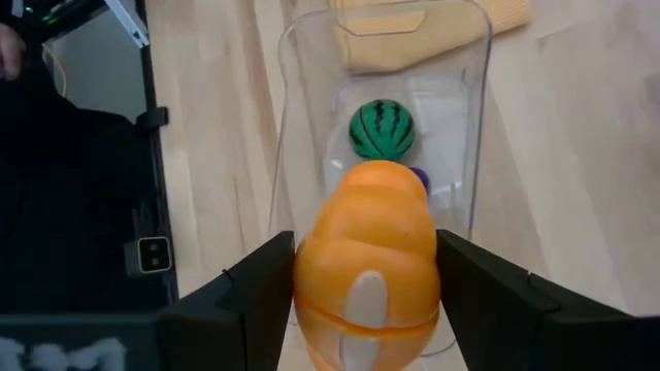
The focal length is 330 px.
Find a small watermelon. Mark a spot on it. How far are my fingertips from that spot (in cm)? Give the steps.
Where the fingertips would meet: at (363, 243), depth ≈ 10.9 cm
Small watermelon: at (382, 132), depth ≈ 28.8 cm
Ahead = object depth − fingertip depth = 28.8 − 10.9 = 17.9 cm
Right of the fingertips ≈ 3.3 cm
Down from the fingertips ≈ -6.6 cm
Straight-line distance = √(ahead² + right² + down²) = √(17.9² + 3.3² + (-6.6)²) = 19.4 cm
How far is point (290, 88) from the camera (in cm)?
39.5
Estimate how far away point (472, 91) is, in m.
0.322
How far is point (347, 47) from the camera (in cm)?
35.5
